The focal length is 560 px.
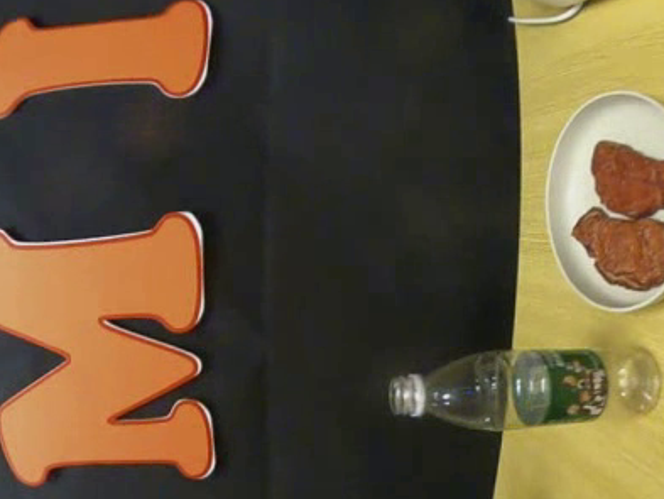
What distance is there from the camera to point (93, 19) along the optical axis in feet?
1.986

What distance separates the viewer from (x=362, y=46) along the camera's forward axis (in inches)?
25.64

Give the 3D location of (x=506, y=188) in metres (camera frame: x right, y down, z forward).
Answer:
(0.222, -0.099, 0.686)

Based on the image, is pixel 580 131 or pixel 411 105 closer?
pixel 580 131

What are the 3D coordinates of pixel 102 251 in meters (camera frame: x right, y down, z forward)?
(-0.275, -0.011, 0.620)

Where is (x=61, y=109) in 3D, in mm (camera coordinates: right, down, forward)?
(-328, -222, 606)

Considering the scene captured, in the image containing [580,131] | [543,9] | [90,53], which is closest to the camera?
[580,131]

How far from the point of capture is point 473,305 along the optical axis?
0.688 meters

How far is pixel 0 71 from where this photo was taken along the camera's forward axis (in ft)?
1.936

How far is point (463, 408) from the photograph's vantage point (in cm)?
35.1

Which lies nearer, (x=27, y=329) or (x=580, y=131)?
(x=580, y=131)

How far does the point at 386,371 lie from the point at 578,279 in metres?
0.301

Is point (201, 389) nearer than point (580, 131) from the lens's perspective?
No

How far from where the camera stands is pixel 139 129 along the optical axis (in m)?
0.622

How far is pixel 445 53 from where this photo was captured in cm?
66.5

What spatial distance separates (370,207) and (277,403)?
0.303 meters

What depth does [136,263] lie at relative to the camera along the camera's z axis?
626 mm

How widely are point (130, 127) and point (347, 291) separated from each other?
1.162 feet

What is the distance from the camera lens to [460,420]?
0.361m

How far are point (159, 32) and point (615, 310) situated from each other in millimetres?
617

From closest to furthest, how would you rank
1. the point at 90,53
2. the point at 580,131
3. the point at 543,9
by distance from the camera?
the point at 580,131
the point at 543,9
the point at 90,53

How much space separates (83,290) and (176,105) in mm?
276

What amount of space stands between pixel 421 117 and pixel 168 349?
450 millimetres
